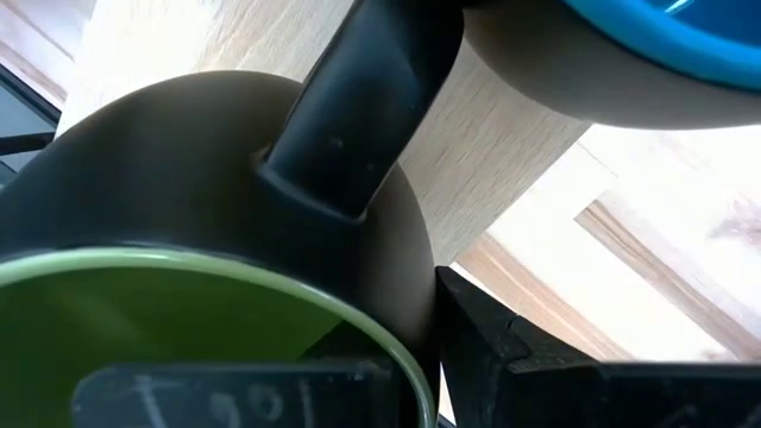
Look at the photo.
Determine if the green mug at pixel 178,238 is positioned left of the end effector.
yes
